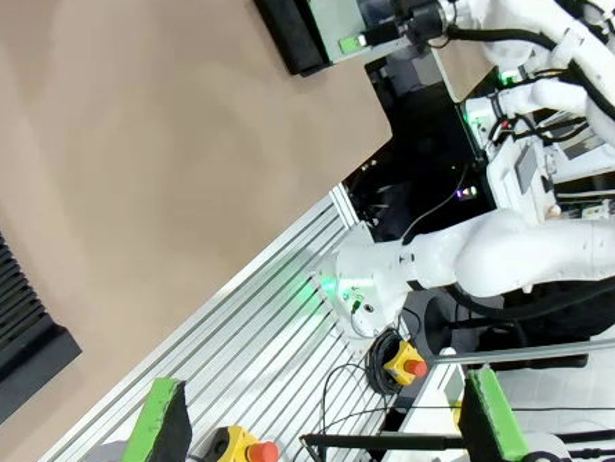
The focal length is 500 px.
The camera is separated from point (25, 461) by 41.2 centimeters.
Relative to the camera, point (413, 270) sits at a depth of 98.0 centimeters.
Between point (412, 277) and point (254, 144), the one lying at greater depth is point (412, 277).
